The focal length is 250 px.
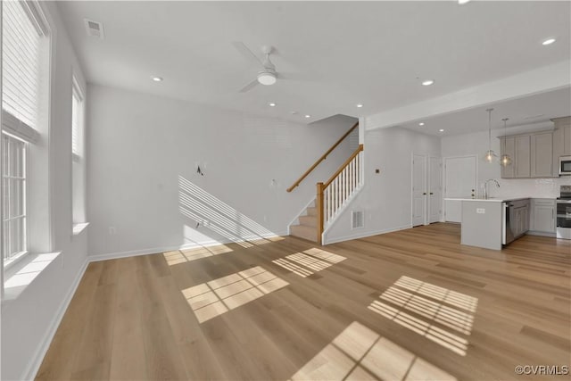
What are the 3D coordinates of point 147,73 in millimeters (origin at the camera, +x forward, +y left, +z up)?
(3701, 2052, 1740)

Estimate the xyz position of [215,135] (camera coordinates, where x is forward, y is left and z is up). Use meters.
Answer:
(5.24, 1.48, 1.17)

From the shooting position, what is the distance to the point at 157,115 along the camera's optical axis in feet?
15.1

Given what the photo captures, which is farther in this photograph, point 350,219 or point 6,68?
point 350,219

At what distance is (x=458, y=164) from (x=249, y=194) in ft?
22.8

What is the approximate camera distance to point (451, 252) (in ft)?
15.3

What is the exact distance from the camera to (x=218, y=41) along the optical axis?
2898 millimetres

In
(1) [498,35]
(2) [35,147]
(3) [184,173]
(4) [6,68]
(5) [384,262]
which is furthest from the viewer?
(3) [184,173]

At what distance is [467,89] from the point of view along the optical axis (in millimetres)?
4289

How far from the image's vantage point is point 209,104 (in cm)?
507

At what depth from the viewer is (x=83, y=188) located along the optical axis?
389 cm

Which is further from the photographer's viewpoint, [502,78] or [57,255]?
[502,78]

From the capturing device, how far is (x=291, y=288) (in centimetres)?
304

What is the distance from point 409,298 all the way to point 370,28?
9.78 ft

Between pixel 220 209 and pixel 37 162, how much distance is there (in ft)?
10.8

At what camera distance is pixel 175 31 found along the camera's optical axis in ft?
8.93

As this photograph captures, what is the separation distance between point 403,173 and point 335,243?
10.5ft

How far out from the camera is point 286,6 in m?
2.35

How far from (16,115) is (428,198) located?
8943 millimetres

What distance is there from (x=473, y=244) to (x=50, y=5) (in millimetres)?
7240

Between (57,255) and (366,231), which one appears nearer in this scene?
(57,255)

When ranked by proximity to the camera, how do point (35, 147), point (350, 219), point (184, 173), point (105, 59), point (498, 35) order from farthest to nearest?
point (350, 219)
point (184, 173)
point (105, 59)
point (498, 35)
point (35, 147)

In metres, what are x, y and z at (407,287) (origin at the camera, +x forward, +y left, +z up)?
(3.05, -1.49, -1.19)
